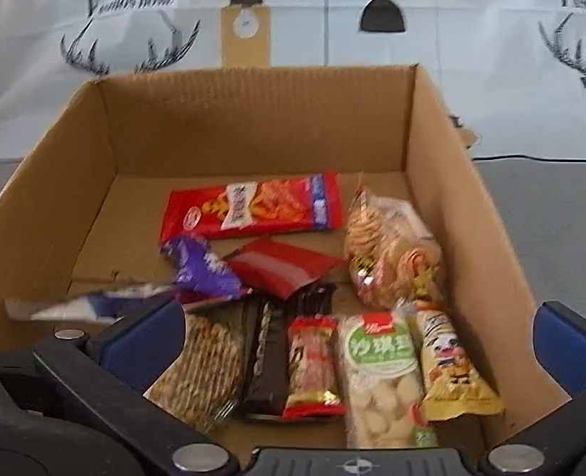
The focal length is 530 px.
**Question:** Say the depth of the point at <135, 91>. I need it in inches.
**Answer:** approx. 16.9 in

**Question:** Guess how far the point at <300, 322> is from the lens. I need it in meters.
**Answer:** approx. 0.317 m

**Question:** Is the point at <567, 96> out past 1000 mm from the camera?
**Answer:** no

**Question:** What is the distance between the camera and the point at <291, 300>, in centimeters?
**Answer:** approx. 34.1 cm

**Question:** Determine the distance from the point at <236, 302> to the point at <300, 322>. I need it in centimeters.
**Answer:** approx. 4.9 cm

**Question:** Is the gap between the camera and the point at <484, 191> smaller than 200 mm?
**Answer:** no

